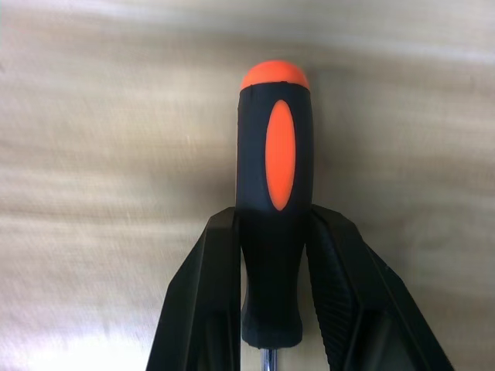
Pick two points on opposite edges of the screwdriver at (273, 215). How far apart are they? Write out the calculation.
True span ~ 2.0 cm
Opposite edges: (238, 214), (308, 216)
Span in pixels = sqrt((308 - 238)**2 + (216 - 214)**2) = 70 px
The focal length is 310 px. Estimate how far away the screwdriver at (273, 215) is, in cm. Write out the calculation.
Depth = focal length * true span / span in pixels = 310 * 2.0 / 70 = 8.9 cm
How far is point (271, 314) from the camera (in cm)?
8.9
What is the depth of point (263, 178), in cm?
8.4
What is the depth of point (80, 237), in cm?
10.5
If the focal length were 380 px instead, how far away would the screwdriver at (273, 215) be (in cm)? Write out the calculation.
Depth = focal length * true span / span in pixels = 380 * 2.0 / 70 = 10.9 cm
